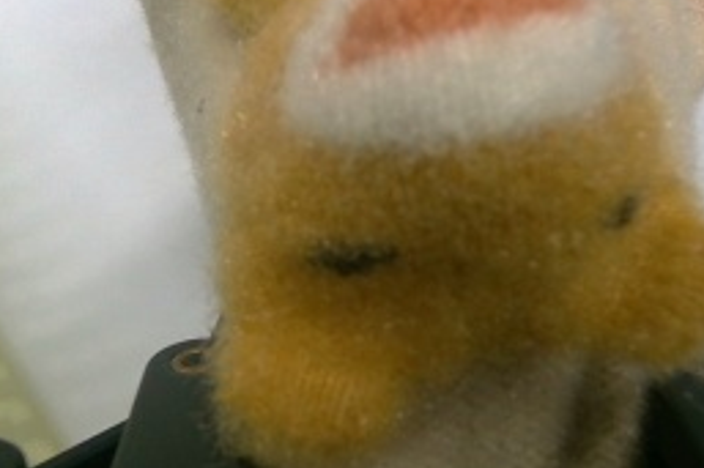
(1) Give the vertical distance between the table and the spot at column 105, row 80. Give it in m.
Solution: 0.000 meters
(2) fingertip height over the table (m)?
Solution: 0.102 meters
